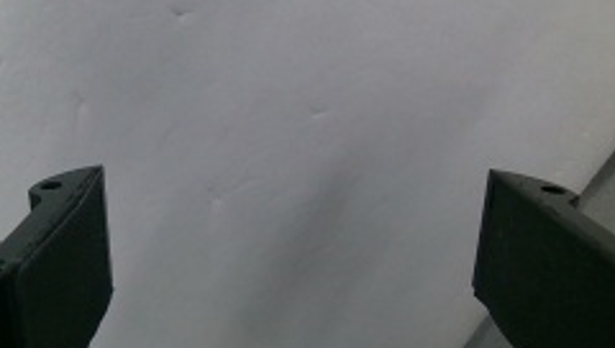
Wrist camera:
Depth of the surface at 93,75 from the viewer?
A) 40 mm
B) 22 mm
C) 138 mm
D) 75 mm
C) 138 mm
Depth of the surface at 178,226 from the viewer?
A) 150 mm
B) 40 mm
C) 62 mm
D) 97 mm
A) 150 mm
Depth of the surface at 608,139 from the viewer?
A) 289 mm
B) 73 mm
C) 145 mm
C) 145 mm
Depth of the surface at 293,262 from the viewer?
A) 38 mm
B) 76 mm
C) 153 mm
C) 153 mm
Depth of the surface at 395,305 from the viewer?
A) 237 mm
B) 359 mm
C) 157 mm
C) 157 mm
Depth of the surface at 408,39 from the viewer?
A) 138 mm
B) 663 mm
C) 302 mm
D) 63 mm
A) 138 mm
